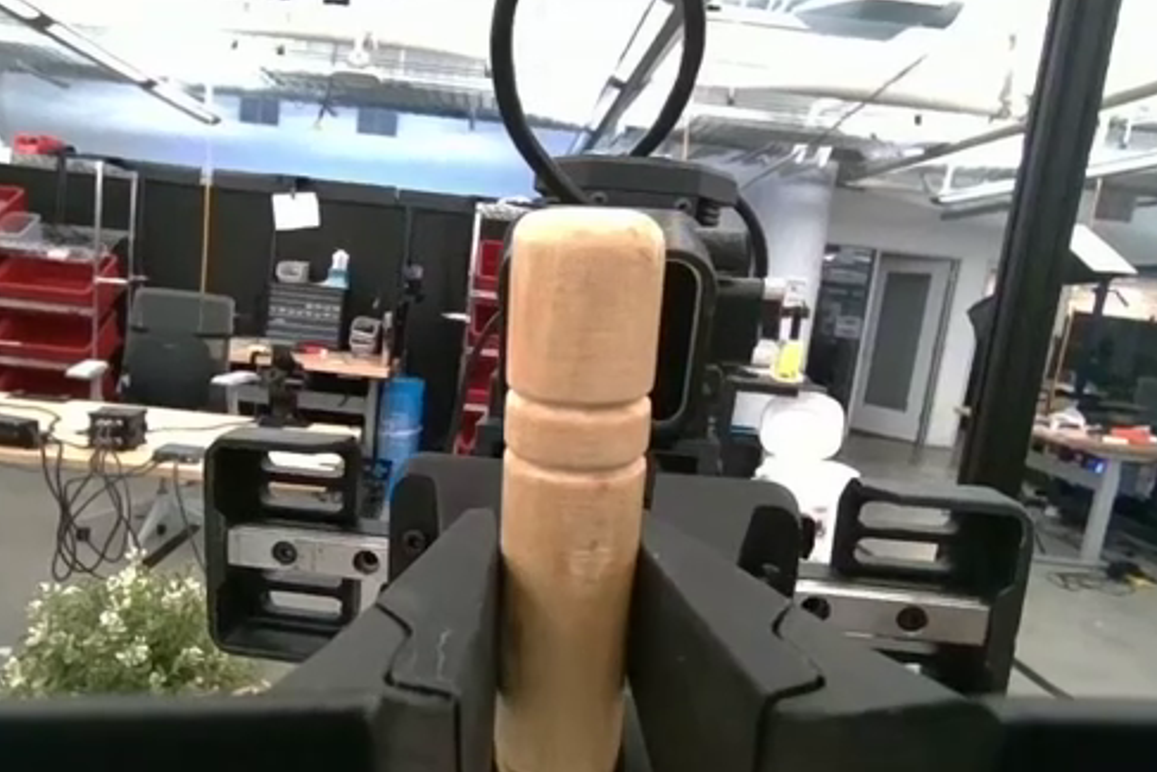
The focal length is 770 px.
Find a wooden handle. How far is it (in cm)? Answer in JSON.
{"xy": [573, 519], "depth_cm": 8.6}
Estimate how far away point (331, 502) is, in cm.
18.6
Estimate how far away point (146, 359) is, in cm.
346.8
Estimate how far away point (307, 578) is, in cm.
18.2
